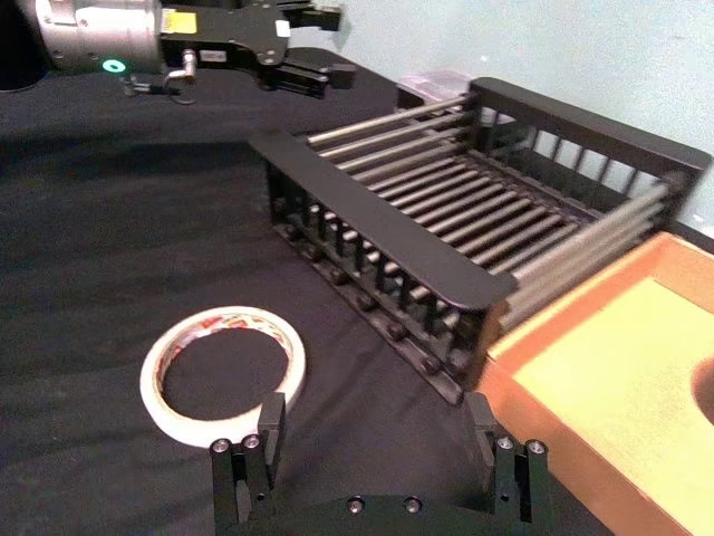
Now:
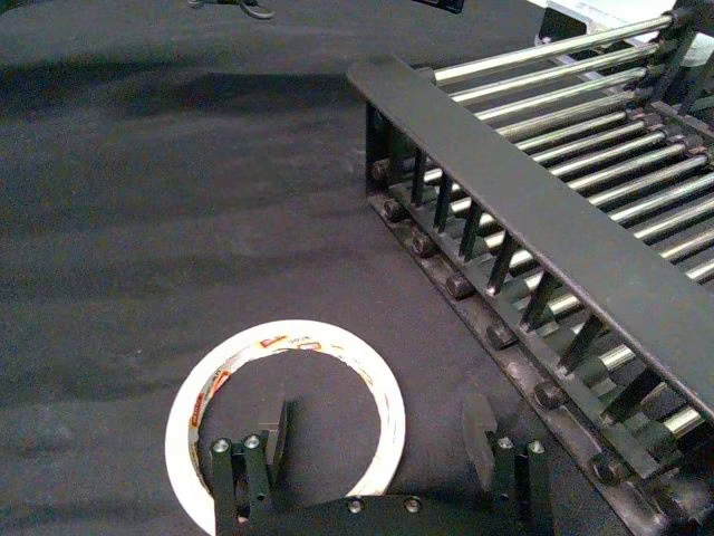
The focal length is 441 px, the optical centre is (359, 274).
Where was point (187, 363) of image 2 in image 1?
[148, 343]
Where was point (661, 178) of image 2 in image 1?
[474, 199]
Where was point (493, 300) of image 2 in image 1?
[360, 280]
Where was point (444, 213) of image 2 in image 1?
[324, 230]
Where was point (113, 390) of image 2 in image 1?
[94, 366]
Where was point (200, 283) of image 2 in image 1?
[151, 293]
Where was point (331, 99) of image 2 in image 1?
[242, 160]
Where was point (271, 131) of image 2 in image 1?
[196, 185]
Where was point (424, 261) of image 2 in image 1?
[315, 264]
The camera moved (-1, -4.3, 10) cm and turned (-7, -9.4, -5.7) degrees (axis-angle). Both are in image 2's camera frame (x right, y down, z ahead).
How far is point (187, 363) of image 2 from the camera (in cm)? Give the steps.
Same point in image 1: (148, 343)
Lens distortion: small
With the camera's turn undone = (148, 343) rotated by (7, 9.4, 5.7) degrees = (230, 270)
Shift in y = 270 - 363 = -93 px
Pixels from centre = 270 - 274 = -4 px
Depth = (focal length * move down - pixels from centre * move ahead) / shift = (441 * (-4.3) - (-4) * 10) / (-93) = (-1896.3 - (-40)) / (-93) = -1856.3 / (-93) = 20.0 cm
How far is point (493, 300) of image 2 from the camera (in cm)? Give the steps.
Same point in image 1: (360, 280)
Lens distortion: small
With the camera's turn undone = (360, 280) rotated by (7, 9.4, 5.7) degrees = (435, 229)
Shift in y = 229 - 300 = -71 px
Pixels from centre = 229 - 274 = -45 px
Depth = (focal length * move down - pixels from centre * move ahead) / shift = (441 * (-4.3) - (-45) * 10) / (-71) = (-1896.3 - (-450)) / (-71) = -1446.3 / (-71) = 20.4 cm
